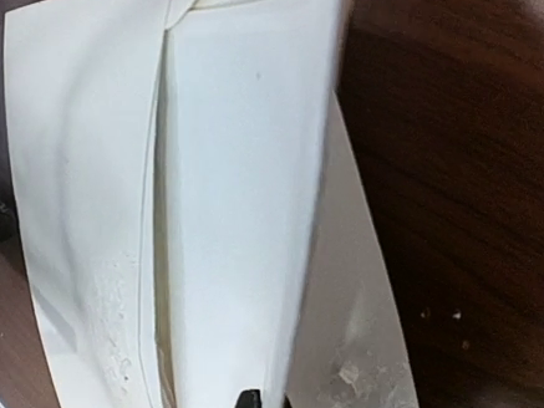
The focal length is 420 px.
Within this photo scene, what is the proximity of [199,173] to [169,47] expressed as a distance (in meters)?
0.03

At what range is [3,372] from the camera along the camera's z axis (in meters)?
0.24

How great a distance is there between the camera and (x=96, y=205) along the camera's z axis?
0.13 meters

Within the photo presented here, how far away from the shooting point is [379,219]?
0.09m

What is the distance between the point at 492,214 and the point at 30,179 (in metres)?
0.15

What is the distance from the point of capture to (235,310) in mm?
107

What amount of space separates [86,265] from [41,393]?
134mm

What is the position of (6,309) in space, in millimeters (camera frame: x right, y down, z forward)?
(-144, 60, 196)

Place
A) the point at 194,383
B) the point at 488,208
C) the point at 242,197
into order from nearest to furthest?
the point at 488,208
the point at 242,197
the point at 194,383

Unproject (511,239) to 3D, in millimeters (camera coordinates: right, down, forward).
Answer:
(47, 7, 74)

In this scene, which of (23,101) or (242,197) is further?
(23,101)

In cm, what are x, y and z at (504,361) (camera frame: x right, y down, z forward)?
(5.2, 3.5, 8.0)

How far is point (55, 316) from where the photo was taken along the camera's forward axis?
16.2cm

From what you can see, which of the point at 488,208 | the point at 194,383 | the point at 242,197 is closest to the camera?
the point at 488,208

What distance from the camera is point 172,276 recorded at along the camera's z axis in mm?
116

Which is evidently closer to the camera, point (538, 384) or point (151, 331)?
point (538, 384)

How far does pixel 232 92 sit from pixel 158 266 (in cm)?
5.6

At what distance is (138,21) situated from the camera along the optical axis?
10.0 cm

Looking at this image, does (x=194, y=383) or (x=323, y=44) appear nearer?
(x=323, y=44)

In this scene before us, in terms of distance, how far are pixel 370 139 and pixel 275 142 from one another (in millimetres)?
20

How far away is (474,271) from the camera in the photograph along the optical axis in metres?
0.08

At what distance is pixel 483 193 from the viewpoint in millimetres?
74
